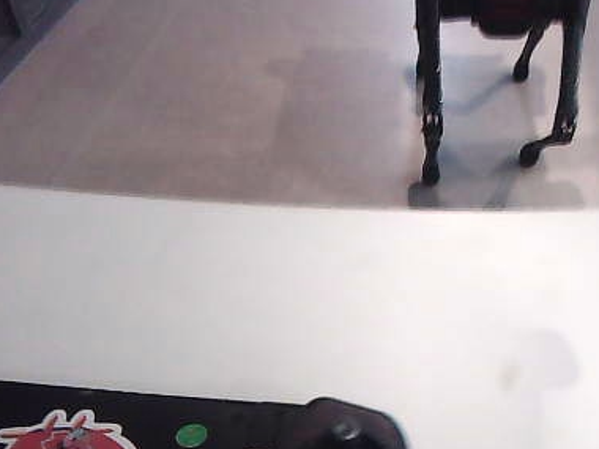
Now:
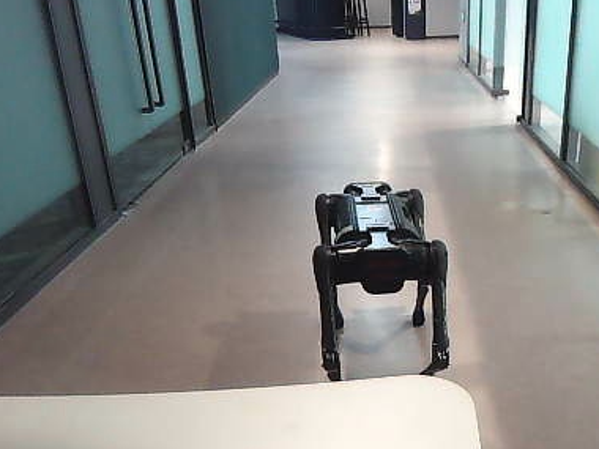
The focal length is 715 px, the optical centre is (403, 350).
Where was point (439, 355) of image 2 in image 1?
[563, 126]
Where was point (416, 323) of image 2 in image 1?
[518, 78]
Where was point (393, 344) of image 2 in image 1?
[490, 104]
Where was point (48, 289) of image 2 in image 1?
[81, 2]
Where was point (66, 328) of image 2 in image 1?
[107, 54]
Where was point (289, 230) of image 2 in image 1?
out of view
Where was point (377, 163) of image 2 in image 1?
out of view
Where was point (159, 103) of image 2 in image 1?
out of view
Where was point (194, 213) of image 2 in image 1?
out of view
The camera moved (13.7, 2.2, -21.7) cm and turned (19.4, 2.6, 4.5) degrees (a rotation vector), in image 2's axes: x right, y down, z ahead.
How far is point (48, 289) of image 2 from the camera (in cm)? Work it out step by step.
Same point in image 1: (81, 2)
Lens distortion: small
Without the rotation = (81, 2) rotated by (-19.4, -2.6, -4.5) degrees = (57, 288)
Shift in x = 57 - 48 = 9 px, too small to triangulate
Estimated depth ≈ 256.3 cm
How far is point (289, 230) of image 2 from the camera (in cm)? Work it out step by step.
Same point in image 1: out of view, so can't triangulate
Estimated depth ≈ 306.4 cm
